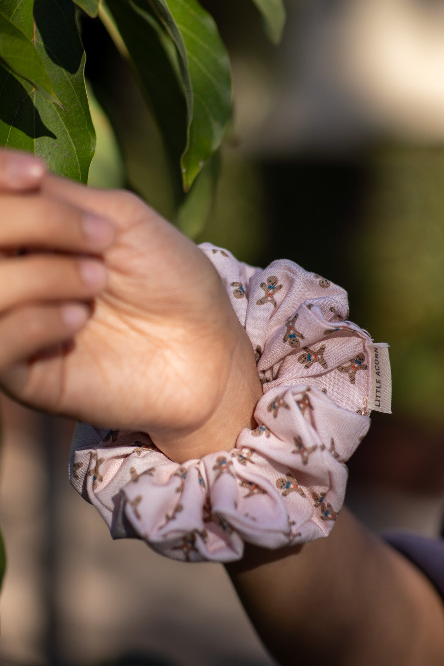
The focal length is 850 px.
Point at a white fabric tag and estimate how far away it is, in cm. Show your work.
Pixel: (380, 378)
Edges: (379, 342), (381, 411)
Size in pixels = √((381 − 379)² + (411 − 342)²) = 69 px
True size ≈ 2.4 cm
Depth = focal length × true size / size in pixels = 850 × 2.4 / 69 = 29.6 cm
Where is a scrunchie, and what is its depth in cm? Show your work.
Pixel: (264, 456)
Edges: (150, 544), (349, 323)
Size in pixels = √((349 − 150)² + (544 − 323)²) = 297 px
True size ≈ 10.3 cm
Depth = focal length × true size / size in pixels = 850 × 10.3 / 297 = 29.5 cm
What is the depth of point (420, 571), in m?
0.396
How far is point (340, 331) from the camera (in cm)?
30.8
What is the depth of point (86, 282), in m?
0.241
